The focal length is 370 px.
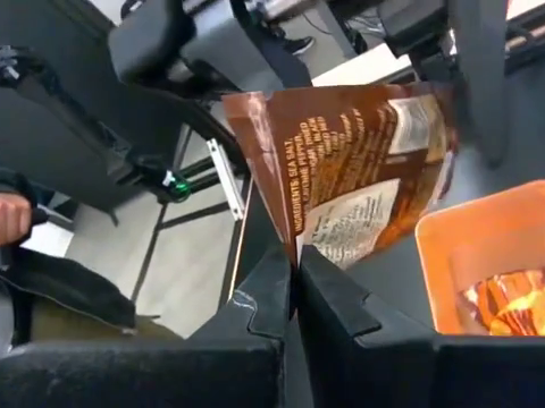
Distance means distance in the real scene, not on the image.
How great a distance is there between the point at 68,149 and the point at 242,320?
9.534 feet

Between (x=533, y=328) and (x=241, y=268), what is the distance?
40.0cm

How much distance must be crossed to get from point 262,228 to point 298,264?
52.8 centimetres

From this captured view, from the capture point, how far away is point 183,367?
0.111 feet

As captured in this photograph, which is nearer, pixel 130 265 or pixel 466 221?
pixel 466 221

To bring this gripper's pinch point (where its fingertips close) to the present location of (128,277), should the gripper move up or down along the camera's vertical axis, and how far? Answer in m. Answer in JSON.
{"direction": "down", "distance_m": 0.515}

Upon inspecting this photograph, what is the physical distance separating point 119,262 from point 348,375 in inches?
121.22

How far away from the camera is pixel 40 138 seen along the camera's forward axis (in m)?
2.408

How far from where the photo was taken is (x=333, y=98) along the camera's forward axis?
0.338 feet

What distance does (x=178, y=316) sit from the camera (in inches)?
82.33

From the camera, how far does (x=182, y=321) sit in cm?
204.7

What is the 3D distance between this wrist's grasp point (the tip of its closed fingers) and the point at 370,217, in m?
0.034

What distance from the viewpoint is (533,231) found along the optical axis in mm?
345

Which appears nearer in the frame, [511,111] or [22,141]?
[511,111]

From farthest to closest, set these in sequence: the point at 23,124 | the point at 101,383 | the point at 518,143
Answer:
the point at 23,124 → the point at 518,143 → the point at 101,383

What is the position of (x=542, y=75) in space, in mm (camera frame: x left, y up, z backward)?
(-324, 155, -448)

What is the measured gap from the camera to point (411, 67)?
579 mm

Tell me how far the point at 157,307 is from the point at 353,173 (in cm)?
236.1

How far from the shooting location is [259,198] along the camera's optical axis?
66.7 cm

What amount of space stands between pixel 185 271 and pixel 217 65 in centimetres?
224.4

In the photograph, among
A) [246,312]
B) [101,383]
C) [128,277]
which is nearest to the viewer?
[101,383]

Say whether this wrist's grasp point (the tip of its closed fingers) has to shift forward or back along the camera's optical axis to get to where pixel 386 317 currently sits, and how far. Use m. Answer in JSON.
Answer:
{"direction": "back", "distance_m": 0.044}

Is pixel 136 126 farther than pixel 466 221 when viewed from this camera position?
Yes

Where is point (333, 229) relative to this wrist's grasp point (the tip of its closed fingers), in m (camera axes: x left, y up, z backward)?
(-0.011, 0.010, -0.007)

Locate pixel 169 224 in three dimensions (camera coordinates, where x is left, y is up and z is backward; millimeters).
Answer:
(752, -153, -2677)

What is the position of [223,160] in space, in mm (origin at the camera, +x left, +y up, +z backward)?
(90, 79, -666)

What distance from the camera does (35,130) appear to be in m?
2.357
